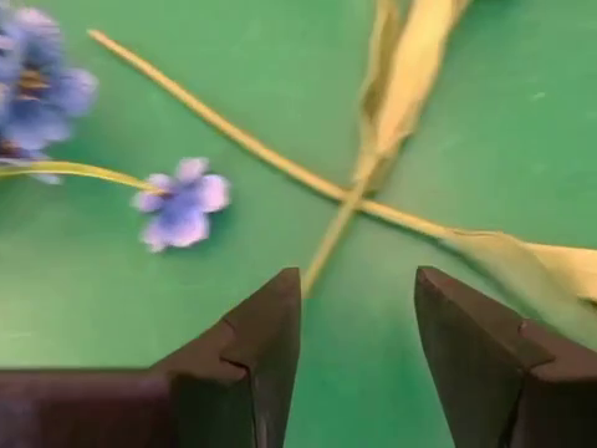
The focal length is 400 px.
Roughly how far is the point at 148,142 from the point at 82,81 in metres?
0.043

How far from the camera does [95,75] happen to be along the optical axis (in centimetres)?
17.9

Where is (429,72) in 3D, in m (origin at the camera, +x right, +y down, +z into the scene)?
(0.049, -0.056, 0.147)

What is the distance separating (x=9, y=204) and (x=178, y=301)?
0.083 m

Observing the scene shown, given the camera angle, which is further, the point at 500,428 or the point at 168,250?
the point at 168,250

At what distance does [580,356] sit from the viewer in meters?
0.059

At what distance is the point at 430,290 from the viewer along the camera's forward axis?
94 millimetres

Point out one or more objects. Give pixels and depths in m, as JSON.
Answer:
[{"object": "crossed tulip stems", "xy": [350, 205], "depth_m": 0.145}]

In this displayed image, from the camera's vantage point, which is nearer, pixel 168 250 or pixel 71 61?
pixel 168 250

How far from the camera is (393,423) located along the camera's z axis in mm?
124

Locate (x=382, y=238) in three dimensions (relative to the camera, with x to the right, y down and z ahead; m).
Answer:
(0.030, 0.005, 0.141)

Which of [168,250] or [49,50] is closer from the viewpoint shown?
[49,50]

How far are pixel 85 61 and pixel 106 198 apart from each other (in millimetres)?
69

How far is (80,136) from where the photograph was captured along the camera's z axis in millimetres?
170

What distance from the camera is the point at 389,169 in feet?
0.488

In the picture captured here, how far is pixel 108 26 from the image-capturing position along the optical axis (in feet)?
0.610

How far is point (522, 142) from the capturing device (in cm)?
14.6
